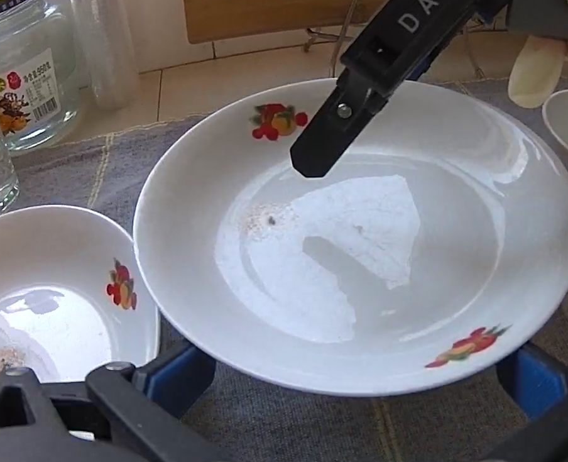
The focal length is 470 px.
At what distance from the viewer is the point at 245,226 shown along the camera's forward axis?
19.3 centimetres

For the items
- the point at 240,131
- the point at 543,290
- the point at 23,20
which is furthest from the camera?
the point at 23,20

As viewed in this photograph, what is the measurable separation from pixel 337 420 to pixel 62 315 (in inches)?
5.71

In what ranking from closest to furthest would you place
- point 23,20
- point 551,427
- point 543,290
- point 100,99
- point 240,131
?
1. point 551,427
2. point 543,290
3. point 240,131
4. point 23,20
5. point 100,99

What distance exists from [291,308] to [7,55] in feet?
1.02

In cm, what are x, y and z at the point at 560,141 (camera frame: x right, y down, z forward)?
(15.2, -5.0, 22.4)

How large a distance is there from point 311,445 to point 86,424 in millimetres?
109

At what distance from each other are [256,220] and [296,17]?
0.748 ft

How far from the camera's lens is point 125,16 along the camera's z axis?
1.199 ft

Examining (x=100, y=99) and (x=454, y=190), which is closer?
(x=454, y=190)

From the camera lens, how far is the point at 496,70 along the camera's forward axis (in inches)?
15.71

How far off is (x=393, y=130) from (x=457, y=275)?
78 millimetres

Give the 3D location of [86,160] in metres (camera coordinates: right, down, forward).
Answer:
(-0.154, -0.053, 0.338)

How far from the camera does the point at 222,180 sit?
8.08 inches

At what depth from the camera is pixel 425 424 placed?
0.575 feet

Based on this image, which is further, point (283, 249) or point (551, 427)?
point (283, 249)

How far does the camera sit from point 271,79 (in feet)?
1.33

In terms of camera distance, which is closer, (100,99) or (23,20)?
(23,20)

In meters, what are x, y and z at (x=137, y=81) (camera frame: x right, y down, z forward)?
(-0.138, -0.135, 0.404)

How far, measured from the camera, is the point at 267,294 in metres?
0.17

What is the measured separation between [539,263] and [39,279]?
23.8cm

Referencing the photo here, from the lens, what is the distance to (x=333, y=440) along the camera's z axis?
0.18 m

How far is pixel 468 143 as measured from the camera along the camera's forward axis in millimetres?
191
